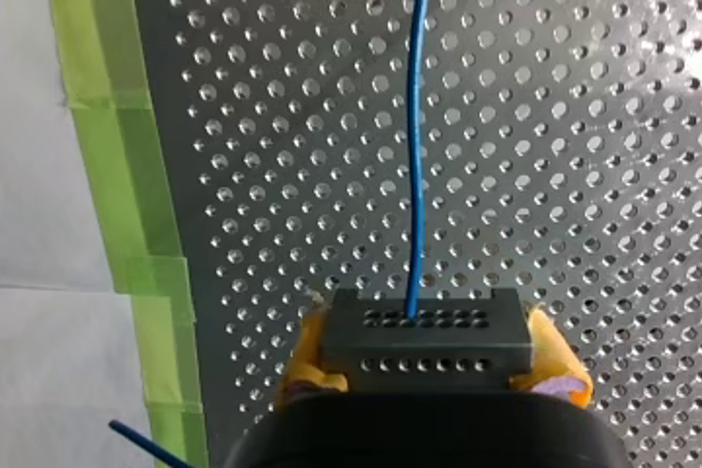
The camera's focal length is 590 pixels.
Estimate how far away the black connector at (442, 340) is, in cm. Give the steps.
Actual span ~ 4.2 cm
Opposite edges: (320, 340), (529, 340)
Span in the image = 529 - 320 = 209 px
Depth = focal length * actual span / span in the image = 590 * 4.2 / 209 = 11.9 cm
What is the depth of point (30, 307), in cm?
39.6
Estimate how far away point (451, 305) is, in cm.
12.8
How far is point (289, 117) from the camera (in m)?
0.340
